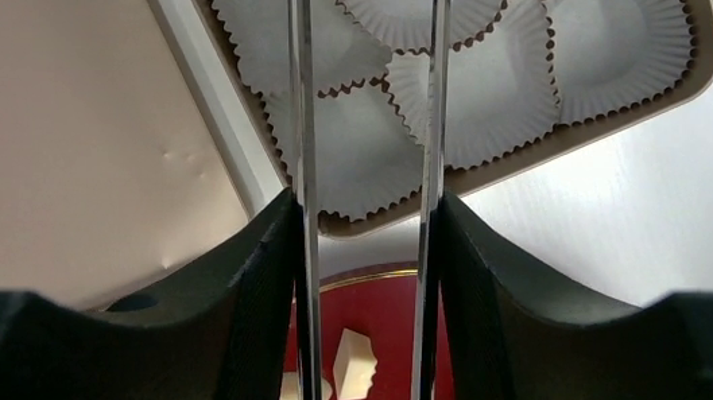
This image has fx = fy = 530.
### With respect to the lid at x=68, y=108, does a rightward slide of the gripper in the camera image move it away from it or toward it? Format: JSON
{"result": "away from it"}

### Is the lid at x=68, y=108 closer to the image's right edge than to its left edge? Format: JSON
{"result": "no"}

